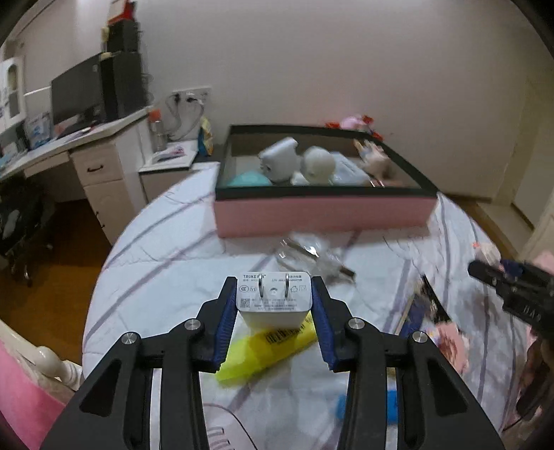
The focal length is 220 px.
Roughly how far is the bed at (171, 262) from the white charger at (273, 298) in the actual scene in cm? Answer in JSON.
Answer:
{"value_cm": 13.1}
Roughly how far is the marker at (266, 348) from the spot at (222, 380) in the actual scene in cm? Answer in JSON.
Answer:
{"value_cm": 3.8}
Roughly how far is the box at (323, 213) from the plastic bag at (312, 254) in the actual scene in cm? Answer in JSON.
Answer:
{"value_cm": 4.8}
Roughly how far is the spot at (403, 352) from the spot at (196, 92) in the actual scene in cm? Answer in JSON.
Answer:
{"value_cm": 139.4}
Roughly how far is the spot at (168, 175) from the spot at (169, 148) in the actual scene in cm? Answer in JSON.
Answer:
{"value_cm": 25.4}
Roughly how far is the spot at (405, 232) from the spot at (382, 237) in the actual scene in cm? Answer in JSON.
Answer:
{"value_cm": 4.0}
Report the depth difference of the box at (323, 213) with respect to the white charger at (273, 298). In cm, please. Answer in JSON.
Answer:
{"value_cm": 11.9}
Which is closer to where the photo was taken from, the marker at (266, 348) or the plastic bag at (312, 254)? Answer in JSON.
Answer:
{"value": "marker"}
